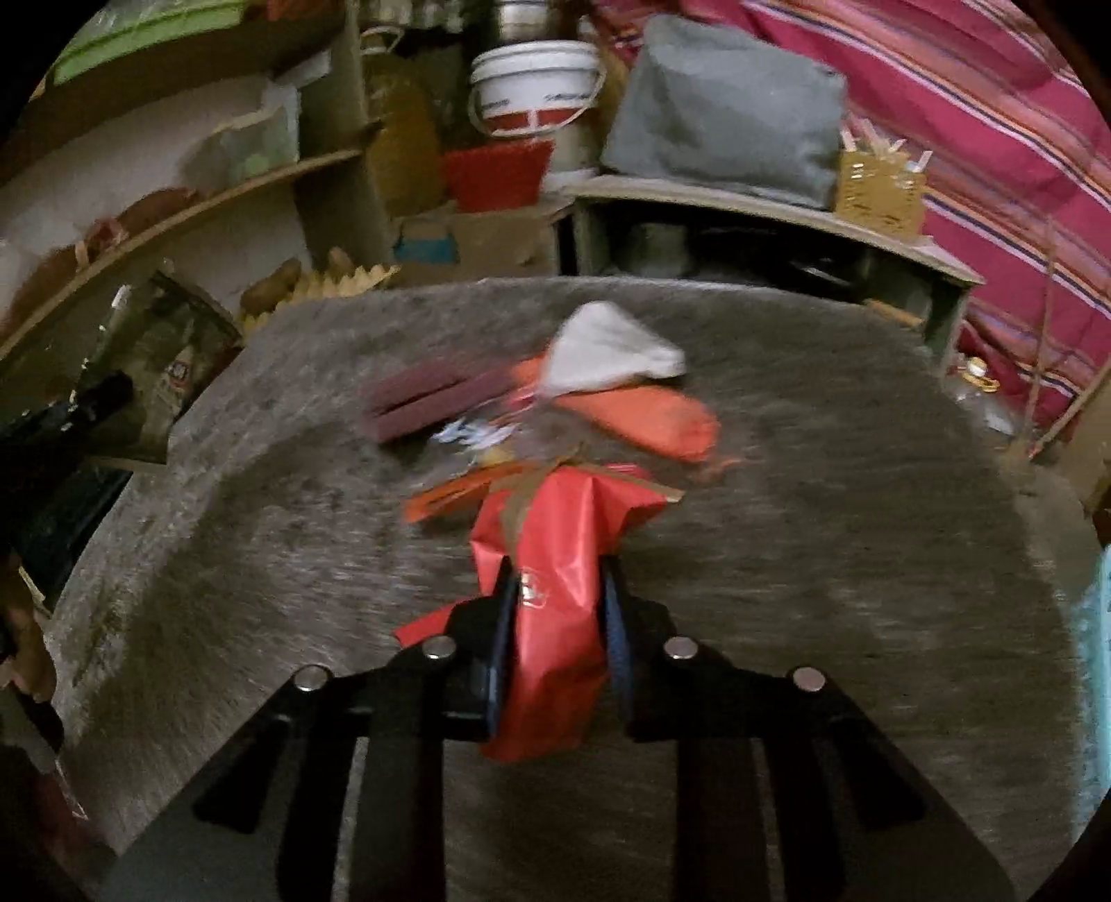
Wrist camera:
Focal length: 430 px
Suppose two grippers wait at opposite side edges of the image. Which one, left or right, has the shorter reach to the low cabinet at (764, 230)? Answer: right
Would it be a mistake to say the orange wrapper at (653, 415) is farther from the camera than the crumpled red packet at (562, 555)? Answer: no
